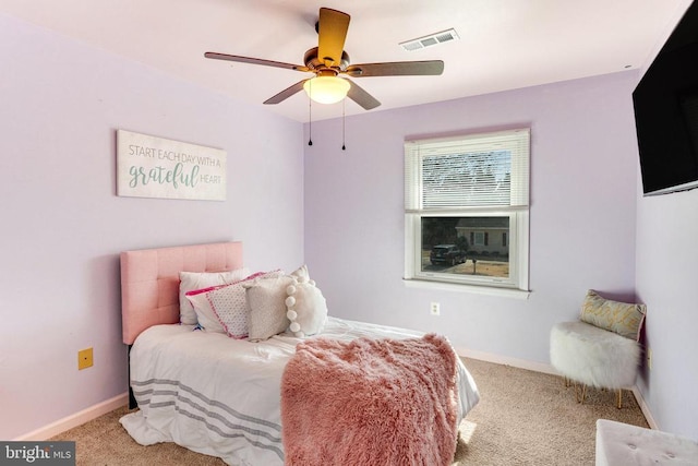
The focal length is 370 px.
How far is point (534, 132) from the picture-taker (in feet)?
10.6

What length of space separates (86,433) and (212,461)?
36.4 inches

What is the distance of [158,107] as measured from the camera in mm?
2855

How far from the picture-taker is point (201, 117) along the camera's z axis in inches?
125

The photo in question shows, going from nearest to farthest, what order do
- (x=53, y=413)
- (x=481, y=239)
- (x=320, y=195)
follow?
(x=53, y=413)
(x=481, y=239)
(x=320, y=195)

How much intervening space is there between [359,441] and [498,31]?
7.69 ft

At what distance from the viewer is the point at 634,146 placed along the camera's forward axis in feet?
9.42

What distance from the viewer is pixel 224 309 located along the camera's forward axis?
98.8 inches

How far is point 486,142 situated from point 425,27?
1.53m

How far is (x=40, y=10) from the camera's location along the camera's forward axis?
2.02 meters

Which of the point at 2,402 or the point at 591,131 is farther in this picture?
the point at 591,131

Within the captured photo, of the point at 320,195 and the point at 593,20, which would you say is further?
the point at 320,195

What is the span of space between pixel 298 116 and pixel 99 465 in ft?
11.2

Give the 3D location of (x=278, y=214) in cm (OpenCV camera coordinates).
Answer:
(-78, -20, 411)

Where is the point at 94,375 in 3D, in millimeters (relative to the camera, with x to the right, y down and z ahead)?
(-1720, 965, 2512)

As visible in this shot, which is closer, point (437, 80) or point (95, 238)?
point (95, 238)

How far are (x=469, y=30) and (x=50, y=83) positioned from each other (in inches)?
100

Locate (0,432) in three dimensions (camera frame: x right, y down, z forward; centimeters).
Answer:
(-193, 111, 206)

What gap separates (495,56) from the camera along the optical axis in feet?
8.49

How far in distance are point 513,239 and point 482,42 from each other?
1.77 m

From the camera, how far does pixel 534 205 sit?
10.7ft

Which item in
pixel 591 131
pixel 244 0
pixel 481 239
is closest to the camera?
pixel 244 0

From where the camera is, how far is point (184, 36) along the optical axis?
7.55 ft
